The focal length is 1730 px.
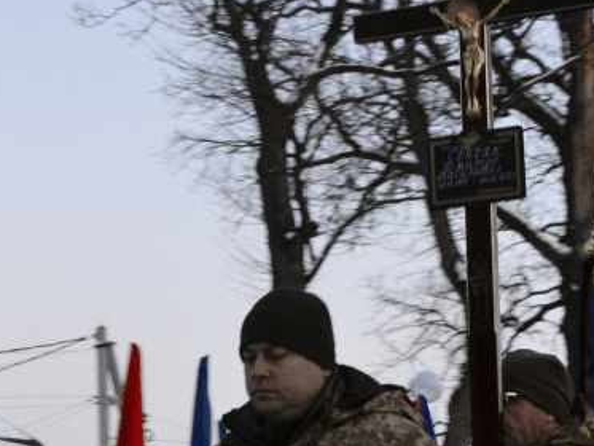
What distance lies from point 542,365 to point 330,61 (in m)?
13.8

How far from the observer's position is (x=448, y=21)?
609cm

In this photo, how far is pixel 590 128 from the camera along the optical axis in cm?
1862

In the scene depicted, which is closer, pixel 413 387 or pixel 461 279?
pixel 413 387

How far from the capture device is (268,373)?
4.34m

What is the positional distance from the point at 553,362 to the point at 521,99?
1544 cm

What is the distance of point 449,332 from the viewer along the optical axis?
2201cm

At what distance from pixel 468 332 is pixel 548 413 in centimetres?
38

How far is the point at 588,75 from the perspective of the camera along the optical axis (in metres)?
18.6

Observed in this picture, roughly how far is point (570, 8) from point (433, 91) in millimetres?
13984

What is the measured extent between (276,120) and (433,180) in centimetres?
1221

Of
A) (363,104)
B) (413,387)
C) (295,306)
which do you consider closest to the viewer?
(295,306)

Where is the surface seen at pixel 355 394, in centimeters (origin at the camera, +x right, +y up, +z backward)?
(15, -44, -440)

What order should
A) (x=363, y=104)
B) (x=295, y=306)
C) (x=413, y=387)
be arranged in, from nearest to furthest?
(x=295, y=306), (x=413, y=387), (x=363, y=104)

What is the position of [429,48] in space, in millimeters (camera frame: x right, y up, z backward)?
(1466, 1928, -19447)

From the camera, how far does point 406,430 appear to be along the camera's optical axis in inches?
171

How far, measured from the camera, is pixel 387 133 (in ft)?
65.3

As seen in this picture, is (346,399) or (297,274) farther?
(297,274)

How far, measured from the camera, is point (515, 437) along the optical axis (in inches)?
207

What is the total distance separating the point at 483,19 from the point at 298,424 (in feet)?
6.97

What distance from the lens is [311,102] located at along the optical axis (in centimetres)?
1880

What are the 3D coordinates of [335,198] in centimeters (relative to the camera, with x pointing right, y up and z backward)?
(43, 27, -1955)
